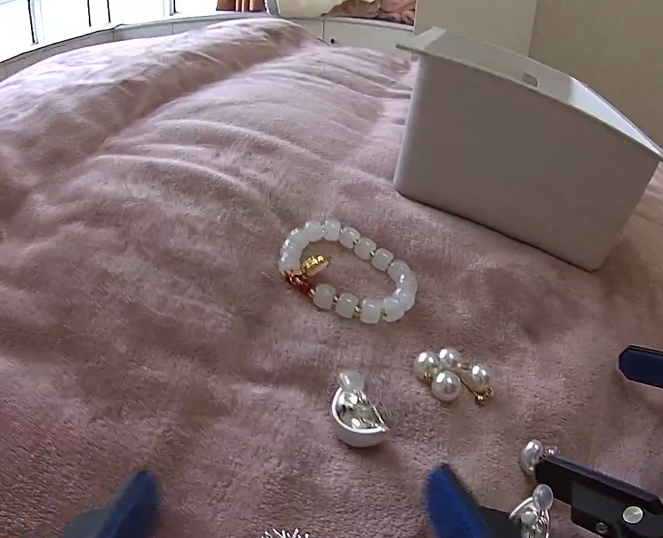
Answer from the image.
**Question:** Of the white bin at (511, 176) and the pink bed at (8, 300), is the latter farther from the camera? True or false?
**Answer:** False

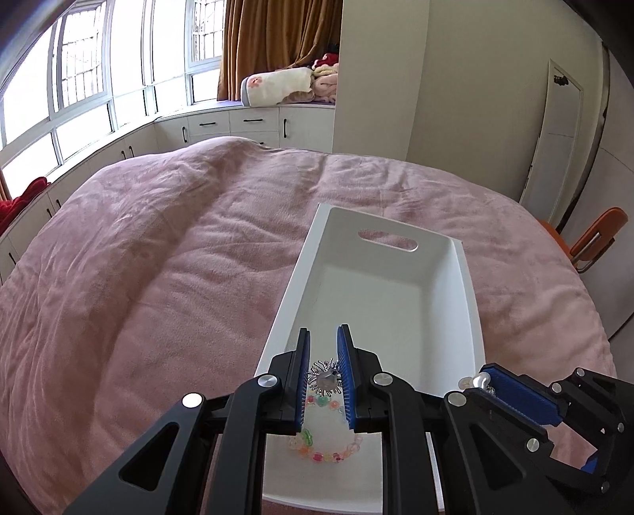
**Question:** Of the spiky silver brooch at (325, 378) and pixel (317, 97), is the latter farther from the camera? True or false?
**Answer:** True

